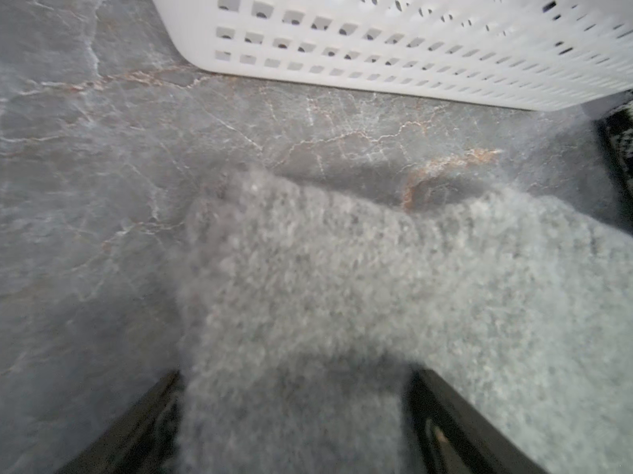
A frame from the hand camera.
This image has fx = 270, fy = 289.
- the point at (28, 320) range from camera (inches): 3.2
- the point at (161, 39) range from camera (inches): 4.6
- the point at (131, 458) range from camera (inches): 2.5
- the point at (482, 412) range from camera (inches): 4.3
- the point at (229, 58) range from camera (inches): 4.2
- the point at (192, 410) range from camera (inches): 3.5
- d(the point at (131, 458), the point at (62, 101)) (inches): 4.7
